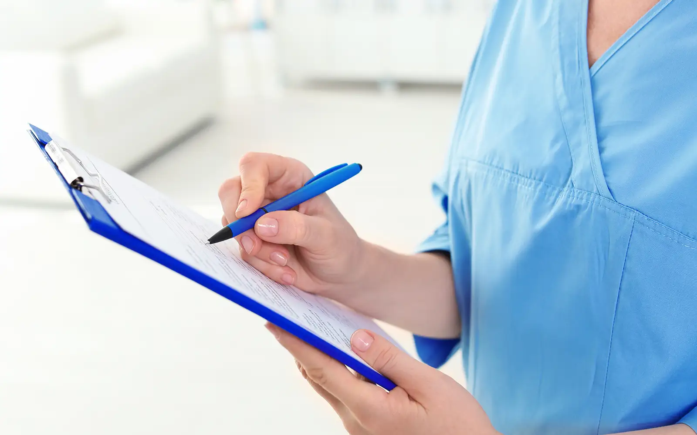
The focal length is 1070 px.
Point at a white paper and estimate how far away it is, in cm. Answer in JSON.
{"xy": [215, 257], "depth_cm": 76.6}
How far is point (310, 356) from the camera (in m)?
0.780
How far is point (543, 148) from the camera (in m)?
0.841
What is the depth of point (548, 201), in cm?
82.5
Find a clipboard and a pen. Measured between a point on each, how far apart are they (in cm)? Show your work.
Clipboard: at (167, 260), depth ≈ 67.1 cm
Pen: at (290, 199), depth ≈ 87.8 cm
Difference across the image ≈ 7.9 cm
Depth difference = 87.8 - 67.1 = 20.7 cm
Straight-line distance = √(difference across the image² + depth difference²) = √(7.9² + 20.7²) = 22.2 cm
